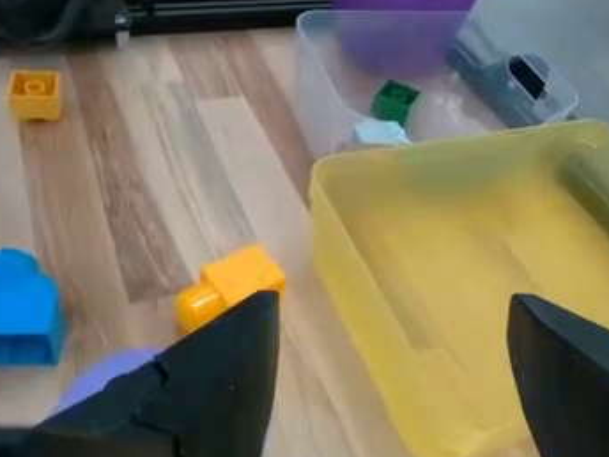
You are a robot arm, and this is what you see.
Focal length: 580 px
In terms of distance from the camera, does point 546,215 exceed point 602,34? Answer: No
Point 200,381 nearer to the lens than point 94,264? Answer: Yes
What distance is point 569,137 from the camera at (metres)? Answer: 0.43
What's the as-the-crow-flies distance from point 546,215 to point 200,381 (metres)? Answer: 0.43
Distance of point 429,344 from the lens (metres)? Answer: 0.35
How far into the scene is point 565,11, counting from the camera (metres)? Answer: 2.81
